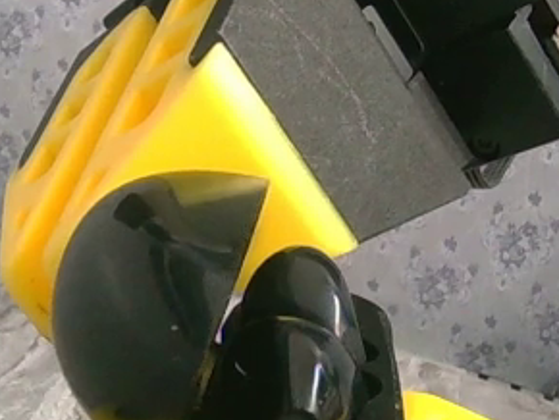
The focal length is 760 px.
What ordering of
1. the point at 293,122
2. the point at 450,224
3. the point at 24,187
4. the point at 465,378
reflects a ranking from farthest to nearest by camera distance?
the point at 450,224, the point at 465,378, the point at 24,187, the point at 293,122

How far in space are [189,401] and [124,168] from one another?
0.148 ft

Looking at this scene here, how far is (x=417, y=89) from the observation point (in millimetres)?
136

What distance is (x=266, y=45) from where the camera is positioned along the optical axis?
107mm

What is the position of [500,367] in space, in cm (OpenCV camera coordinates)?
(21.4, 15.2, 74.3)

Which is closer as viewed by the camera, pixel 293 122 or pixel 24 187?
pixel 293 122

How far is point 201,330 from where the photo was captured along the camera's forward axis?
0.06 metres

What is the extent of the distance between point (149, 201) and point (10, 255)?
4.8 cm

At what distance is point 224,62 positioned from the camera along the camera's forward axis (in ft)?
0.33

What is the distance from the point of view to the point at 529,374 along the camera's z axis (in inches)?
29.08

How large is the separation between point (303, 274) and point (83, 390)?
2.4 centimetres

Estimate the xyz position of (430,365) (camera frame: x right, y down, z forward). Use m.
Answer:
(0.131, 0.134, 0.665)

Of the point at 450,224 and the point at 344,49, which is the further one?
the point at 450,224

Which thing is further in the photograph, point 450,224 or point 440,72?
point 450,224

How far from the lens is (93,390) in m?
0.06

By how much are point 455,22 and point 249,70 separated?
0.05 metres

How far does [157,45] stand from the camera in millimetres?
119

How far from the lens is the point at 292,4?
0.369ft

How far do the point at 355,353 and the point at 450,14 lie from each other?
84 mm

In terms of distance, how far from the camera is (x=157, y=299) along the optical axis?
63mm

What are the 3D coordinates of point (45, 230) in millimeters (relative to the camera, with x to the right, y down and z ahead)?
(-35, 3, 113)

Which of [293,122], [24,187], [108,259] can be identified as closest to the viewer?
[108,259]
